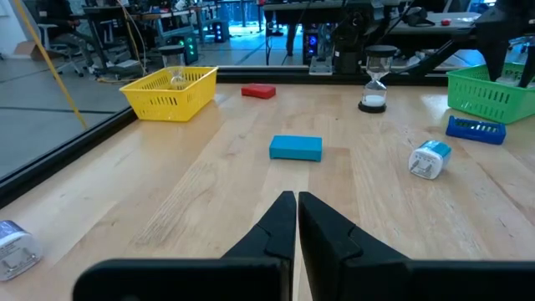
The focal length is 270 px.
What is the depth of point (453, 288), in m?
0.036
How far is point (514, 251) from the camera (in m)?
0.202
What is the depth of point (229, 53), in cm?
441.9
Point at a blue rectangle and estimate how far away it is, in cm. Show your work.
Pixel: (298, 147)
Edges: (270, 146), (321, 149)
Apparent size = √((321 − 270)² + (149 − 146)²) = 51 px
Real size ≈ 6.0 cm
Depth = focal length × real size / apparent size = 270 × 6.0 / 51 = 31.8 cm
